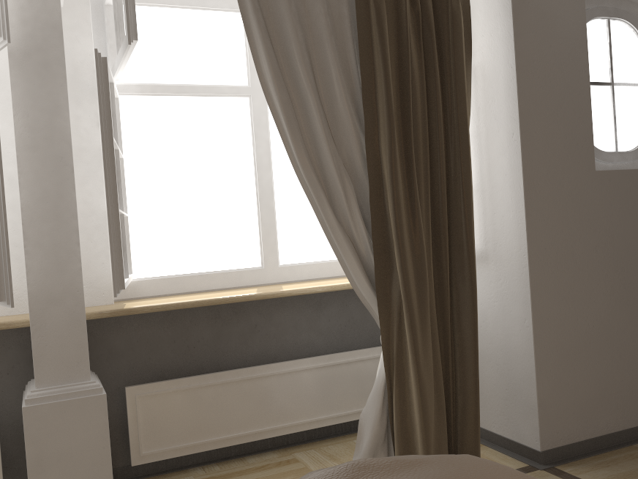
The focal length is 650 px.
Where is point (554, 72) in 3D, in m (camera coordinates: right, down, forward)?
(1.02, -0.72, 2.82)

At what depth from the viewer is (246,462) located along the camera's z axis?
3058mm

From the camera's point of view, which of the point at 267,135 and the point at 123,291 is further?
the point at 267,135

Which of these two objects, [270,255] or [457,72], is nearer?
[457,72]

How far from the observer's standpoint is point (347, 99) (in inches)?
102

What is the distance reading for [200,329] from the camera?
10.2 ft

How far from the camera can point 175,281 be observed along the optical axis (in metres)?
3.16

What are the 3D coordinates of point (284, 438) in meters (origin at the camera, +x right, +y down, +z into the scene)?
(-0.17, 1.00, 3.25)

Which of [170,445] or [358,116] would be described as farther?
[170,445]

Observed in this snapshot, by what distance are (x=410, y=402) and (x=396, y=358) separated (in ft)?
0.61

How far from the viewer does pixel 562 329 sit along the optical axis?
9.24 ft

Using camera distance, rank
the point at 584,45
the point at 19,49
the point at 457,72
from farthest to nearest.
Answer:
the point at 584,45 → the point at 457,72 → the point at 19,49

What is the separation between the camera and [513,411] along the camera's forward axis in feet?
9.55

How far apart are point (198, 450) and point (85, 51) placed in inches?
73.8

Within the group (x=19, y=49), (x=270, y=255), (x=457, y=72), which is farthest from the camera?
(x=270, y=255)

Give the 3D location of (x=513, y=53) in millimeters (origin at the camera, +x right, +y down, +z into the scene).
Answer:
(822, -782, 2737)

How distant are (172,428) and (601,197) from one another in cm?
219

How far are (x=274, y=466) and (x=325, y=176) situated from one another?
1369mm

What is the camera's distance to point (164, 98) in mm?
3213

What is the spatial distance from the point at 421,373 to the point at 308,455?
2.88ft

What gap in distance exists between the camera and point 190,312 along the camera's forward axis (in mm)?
3077

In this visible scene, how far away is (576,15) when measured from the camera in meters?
2.87

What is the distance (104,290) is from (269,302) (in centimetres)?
79
